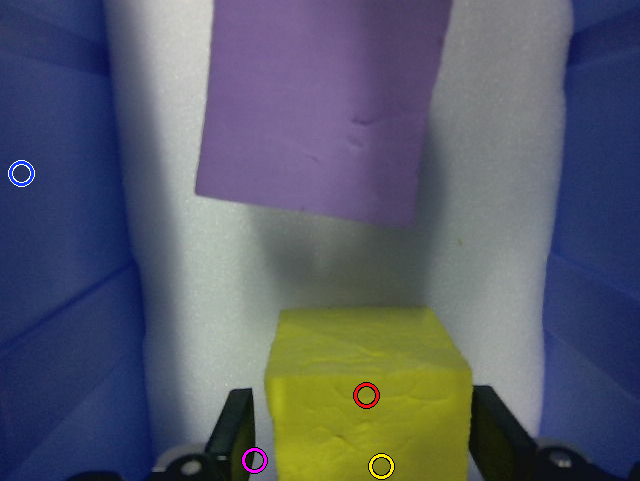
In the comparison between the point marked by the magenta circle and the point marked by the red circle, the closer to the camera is the point marked by the red circle.
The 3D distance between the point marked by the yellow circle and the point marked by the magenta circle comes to 0.08 m.
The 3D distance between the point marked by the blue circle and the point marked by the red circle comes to 0.12 m.
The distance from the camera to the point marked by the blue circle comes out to 0.13 m.
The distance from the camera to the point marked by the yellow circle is 0.14 m.
